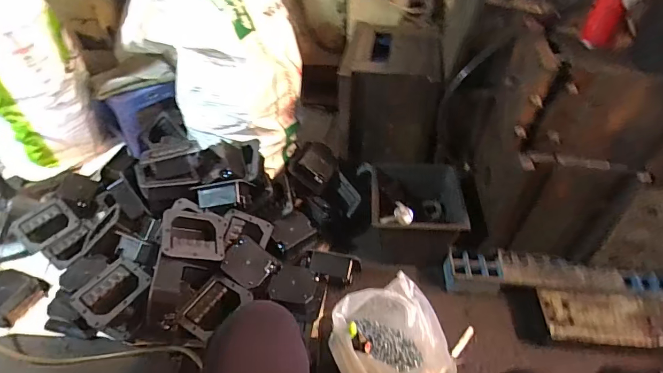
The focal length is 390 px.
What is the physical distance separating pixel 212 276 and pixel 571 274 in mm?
931

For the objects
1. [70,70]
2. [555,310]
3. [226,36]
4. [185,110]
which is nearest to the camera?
[555,310]

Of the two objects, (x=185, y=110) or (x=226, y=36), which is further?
(x=185, y=110)

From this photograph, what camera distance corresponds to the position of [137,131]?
141.7 centimetres

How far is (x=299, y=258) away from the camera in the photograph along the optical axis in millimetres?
1105

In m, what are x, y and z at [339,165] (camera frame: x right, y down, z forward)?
(0.028, -0.068, 1.309)

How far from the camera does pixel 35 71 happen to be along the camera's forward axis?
1.229 meters

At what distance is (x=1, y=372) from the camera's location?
932 millimetres

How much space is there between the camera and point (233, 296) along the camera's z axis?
956mm

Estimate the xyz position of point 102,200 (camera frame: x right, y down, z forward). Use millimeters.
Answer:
(-731, 44, 1257)

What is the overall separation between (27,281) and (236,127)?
723mm

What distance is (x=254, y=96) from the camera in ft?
3.634

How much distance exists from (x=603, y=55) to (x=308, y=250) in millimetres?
823

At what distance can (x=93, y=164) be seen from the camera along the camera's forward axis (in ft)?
4.818

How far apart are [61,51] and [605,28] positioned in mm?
1559

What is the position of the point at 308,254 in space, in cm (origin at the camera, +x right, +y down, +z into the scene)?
(-6.3, 19.0, 109.6)

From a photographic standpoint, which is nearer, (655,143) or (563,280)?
(655,143)

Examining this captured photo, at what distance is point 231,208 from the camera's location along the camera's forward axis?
1079 millimetres

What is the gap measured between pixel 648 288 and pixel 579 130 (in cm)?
53.1

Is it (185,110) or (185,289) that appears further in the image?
(185,110)

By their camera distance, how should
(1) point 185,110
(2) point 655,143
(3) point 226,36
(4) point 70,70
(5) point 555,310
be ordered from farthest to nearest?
(4) point 70,70 > (1) point 185,110 > (3) point 226,36 > (5) point 555,310 > (2) point 655,143

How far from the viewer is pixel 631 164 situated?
35.79 inches

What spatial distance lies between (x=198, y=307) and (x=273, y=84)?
0.629 m
